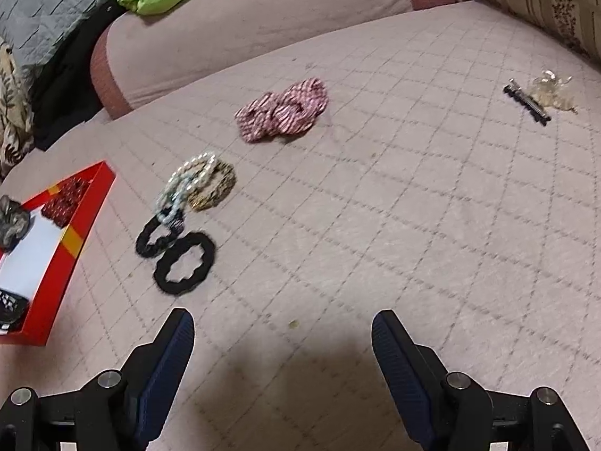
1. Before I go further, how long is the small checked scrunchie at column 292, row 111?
9.5 cm
